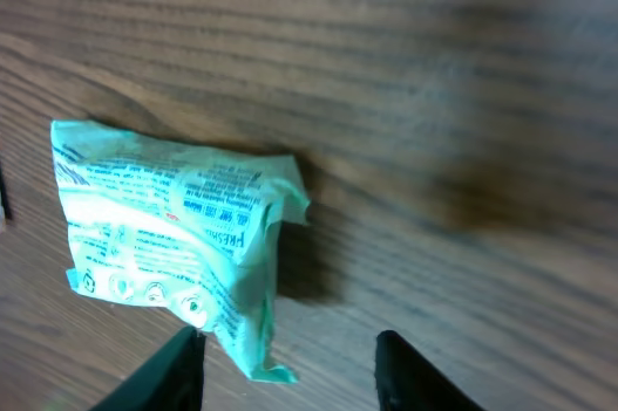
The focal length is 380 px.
<question>Horizontal alignment with the pale green wipes packet near (178, 206) requires moving which way, left or right?</question>
<answer>Left.</answer>
<question>Approach-axis distance from fingertips to the pale green wipes packet near (178, 206), please.</question>
<answer>2.9 cm.</answer>
<question>you need to point at the pale green wipes packet near (178, 206) - up or down in your camera picture?</question>
<answer>Up.</answer>
